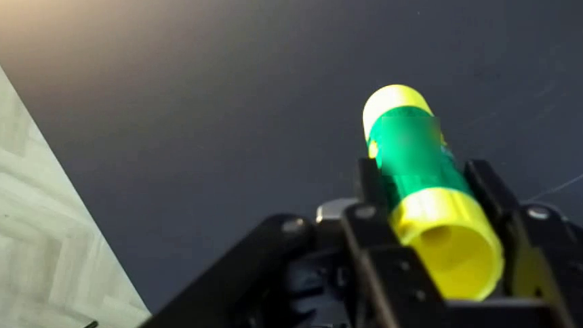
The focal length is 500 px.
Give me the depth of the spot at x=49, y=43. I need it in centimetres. 45.6cm
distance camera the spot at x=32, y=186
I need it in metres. 1.637m
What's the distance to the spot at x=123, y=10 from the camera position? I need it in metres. 0.424m
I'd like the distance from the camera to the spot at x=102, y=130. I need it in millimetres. 497mm
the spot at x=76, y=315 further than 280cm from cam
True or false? false
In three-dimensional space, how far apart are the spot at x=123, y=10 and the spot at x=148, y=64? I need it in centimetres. 4.9cm
